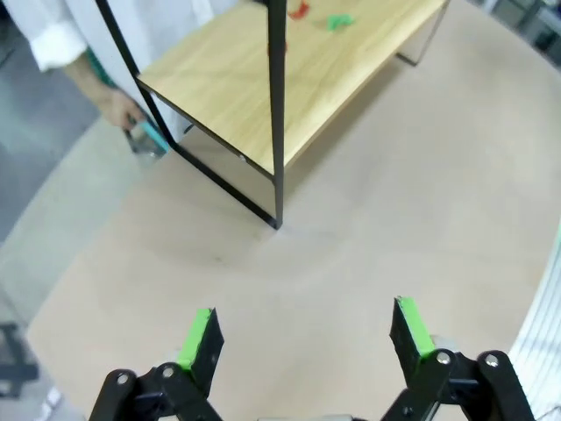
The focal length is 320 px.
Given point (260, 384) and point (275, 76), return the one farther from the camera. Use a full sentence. As for point (260, 384) and point (275, 76), the farther away is point (260, 384).
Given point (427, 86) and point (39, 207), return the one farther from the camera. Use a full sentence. As for point (427, 86) and point (39, 207), the farther away is point (39, 207).
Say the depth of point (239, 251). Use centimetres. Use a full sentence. The depth of point (239, 251) is 41 cm.
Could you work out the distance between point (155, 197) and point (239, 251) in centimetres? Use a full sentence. The real-world distance between point (155, 197) and point (239, 251) is approximately 15 cm.
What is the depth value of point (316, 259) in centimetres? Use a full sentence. Point (316, 259) lies at roughly 41 cm from the camera.
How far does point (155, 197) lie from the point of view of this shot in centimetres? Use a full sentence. The camera is separated from point (155, 197) by 43 cm.
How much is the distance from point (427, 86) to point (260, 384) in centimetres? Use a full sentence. Measured in 3D, the distance from point (427, 86) to point (260, 384) is 54 cm.
